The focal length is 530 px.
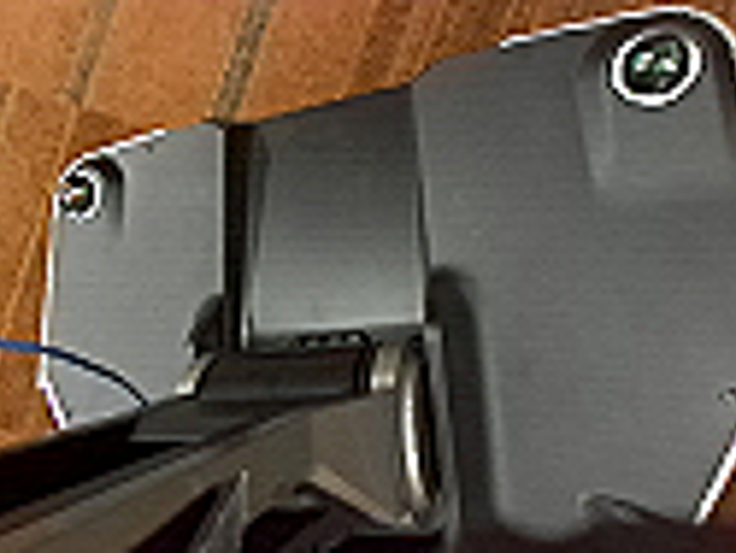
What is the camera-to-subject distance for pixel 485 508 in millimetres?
367

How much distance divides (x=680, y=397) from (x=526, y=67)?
0.863 feet

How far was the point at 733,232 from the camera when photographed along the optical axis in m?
0.367

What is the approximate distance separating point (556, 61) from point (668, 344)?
0.733 ft

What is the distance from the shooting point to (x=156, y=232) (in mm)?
519

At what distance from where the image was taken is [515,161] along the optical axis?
0.415m

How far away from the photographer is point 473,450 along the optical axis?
374 millimetres

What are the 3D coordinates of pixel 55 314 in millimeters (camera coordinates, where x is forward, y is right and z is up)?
(548, -333, -41)

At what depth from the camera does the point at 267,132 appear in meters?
0.550

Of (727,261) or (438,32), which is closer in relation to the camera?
(727,261)

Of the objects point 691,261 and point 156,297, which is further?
point 156,297

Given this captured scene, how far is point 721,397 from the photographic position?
35.3 cm

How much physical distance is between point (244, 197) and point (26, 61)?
2.425 ft

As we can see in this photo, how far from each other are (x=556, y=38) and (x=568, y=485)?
1.082 ft

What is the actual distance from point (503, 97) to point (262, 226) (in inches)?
9.75

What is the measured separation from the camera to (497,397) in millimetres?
383

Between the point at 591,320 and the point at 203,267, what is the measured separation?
33.2cm

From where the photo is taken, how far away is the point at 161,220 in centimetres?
51.9

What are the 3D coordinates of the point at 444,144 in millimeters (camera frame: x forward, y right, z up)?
(434, 61, 107)

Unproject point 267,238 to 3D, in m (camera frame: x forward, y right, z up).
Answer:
(0.512, -0.098, 0.037)

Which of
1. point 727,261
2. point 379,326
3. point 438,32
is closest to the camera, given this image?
point 727,261

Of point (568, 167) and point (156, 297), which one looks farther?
point (156, 297)

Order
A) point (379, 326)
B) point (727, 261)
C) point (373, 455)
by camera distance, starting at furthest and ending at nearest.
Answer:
point (379, 326), point (727, 261), point (373, 455)
